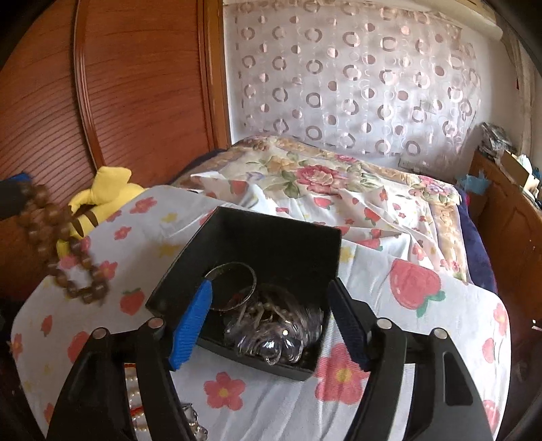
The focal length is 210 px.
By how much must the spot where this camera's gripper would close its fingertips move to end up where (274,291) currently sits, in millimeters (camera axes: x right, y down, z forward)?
(3, 23, 62)

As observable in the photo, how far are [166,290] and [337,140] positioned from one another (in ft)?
6.318

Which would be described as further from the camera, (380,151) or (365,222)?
(380,151)

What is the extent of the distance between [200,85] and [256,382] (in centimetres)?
125.1

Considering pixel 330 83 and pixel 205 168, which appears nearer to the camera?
pixel 205 168

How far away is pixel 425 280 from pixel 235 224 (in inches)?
9.14

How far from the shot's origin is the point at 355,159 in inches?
43.93

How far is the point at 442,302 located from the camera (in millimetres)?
169

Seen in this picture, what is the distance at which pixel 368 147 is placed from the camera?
1636 millimetres

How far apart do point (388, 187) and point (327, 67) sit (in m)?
1.253

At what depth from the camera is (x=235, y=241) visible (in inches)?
8.75

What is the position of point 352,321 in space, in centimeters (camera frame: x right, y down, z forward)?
(3.5, 3.9, 7.8)

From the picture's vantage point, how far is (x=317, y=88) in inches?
58.41

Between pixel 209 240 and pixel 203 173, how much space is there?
71.2cm

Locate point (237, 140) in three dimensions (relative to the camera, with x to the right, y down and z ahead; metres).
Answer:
(-0.358, -0.974, 2.149)

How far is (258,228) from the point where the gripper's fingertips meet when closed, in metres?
0.086

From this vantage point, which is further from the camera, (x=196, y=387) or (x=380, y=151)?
(x=380, y=151)

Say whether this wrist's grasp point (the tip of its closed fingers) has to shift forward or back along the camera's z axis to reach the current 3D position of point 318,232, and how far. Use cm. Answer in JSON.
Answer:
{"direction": "forward", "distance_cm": 5.6}

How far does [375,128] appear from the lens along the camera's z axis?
1.495m

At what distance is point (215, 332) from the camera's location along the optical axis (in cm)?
16.6

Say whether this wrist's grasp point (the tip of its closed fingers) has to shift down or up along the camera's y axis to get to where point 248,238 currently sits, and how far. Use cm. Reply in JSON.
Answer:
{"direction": "up", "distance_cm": 2.6}

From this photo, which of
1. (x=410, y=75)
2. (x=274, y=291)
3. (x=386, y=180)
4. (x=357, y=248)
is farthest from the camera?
(x=410, y=75)

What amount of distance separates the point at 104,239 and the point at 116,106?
2.161 ft

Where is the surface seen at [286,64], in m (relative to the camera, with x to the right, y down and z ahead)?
(0.145, -1.459, 1.428)

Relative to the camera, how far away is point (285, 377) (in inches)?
5.40

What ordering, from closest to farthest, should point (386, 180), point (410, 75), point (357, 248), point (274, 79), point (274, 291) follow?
point (274, 291) → point (357, 248) → point (386, 180) → point (410, 75) → point (274, 79)

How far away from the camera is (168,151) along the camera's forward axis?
35.33 inches
